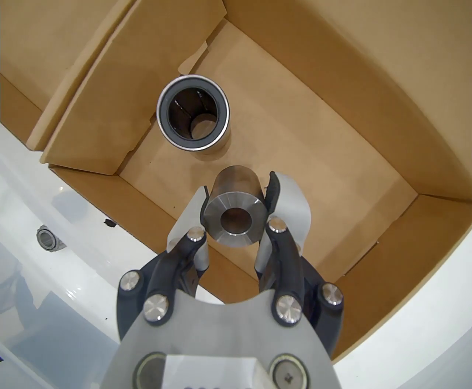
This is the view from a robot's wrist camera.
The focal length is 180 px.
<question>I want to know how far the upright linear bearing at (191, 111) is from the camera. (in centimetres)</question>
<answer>Depth: 16.1 centimetres.</answer>
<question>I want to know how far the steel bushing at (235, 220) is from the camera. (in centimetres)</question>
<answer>Depth: 10.7 centimetres.</answer>
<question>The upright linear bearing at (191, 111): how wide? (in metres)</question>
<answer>Best guess: 0.050 metres.</answer>
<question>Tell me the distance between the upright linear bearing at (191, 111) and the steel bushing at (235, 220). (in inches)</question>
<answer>4.4 inches or so.</answer>
